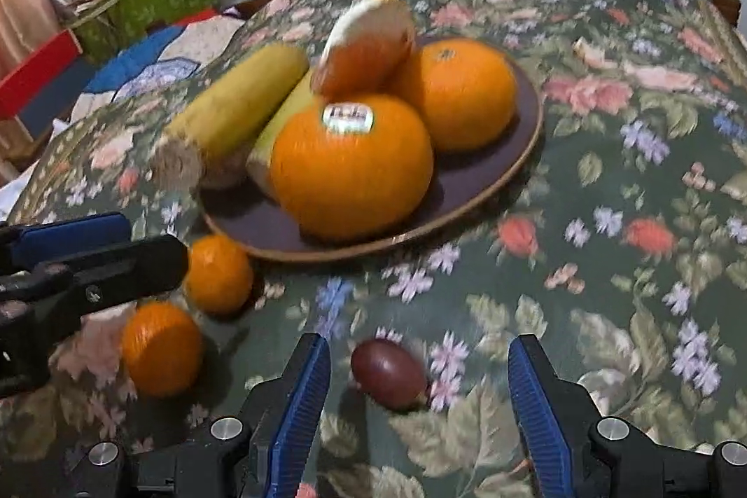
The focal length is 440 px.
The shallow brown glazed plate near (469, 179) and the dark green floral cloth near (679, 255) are 10 centimeters apart.
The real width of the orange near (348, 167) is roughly 6 centimeters.
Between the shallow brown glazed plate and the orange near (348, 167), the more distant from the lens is the shallow brown glazed plate.
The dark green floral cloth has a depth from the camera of 16 centimeters.
